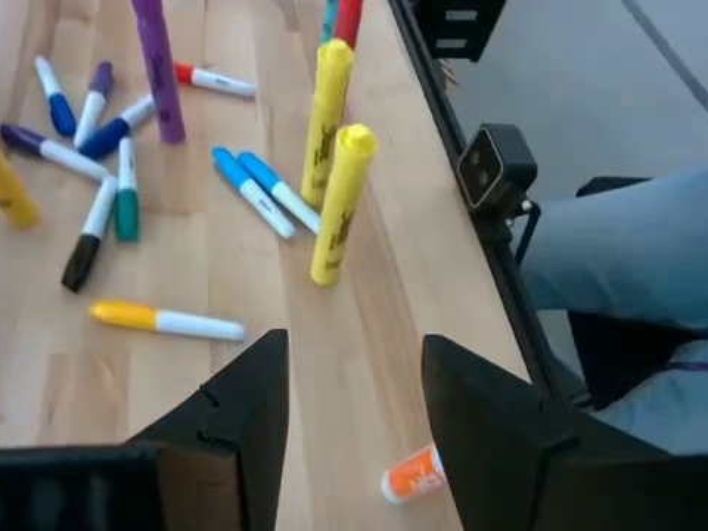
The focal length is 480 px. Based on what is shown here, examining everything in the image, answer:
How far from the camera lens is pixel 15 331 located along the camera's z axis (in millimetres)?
250

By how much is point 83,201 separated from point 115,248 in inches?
1.79

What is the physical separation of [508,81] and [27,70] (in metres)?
1.678

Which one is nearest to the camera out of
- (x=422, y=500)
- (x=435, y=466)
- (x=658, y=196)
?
(x=435, y=466)

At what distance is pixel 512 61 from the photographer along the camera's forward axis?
5.944 ft

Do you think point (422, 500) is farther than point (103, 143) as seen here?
No

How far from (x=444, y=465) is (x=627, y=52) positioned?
2353 mm

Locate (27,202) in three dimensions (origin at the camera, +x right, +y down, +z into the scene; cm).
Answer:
(-20.1, -3.9, 27.8)

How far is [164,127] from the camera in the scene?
12.86 inches

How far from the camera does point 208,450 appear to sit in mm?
55

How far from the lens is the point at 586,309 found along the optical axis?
0.667m

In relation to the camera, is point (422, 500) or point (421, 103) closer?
point (422, 500)

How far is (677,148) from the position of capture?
5.641 feet

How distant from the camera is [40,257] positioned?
10.84 inches

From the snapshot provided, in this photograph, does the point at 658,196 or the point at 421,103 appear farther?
the point at 658,196

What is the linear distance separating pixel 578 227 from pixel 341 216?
1.608 ft

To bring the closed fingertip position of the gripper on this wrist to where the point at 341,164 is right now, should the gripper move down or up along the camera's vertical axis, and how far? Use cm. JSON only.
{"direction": "up", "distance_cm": 6.6}

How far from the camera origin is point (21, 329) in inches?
9.87

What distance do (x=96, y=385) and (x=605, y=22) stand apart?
7.994 feet

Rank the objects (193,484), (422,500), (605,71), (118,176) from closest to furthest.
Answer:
(193,484) → (422,500) → (118,176) → (605,71)

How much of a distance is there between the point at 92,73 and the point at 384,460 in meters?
0.357

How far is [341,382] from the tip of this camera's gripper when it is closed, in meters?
0.169

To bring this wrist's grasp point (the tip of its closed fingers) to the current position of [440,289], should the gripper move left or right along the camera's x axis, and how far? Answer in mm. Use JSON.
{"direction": "right", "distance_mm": 54}

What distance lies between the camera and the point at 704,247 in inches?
23.59

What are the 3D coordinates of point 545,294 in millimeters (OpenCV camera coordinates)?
(255, 39, 660)

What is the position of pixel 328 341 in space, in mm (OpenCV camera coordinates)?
(-16, 45, 283)

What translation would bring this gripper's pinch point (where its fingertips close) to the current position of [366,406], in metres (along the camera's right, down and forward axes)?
(0.005, 0.059, 0.158)
